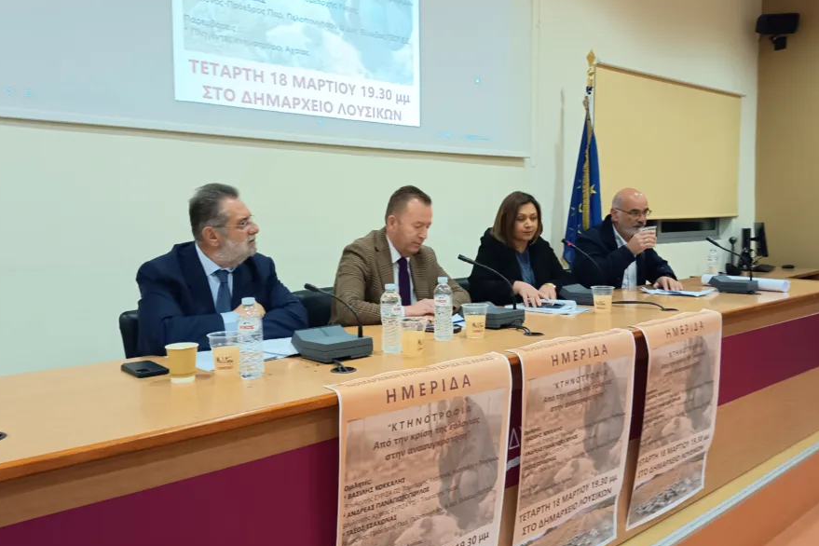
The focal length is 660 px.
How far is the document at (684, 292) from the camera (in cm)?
337.2
